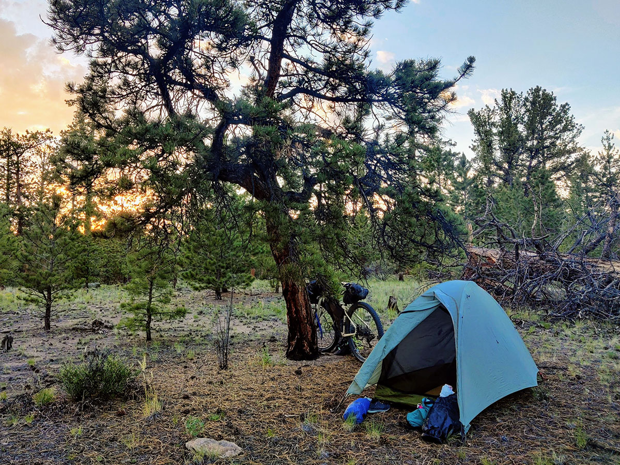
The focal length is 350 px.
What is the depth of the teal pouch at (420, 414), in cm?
364.3
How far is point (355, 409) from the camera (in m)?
3.80
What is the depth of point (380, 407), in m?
4.03
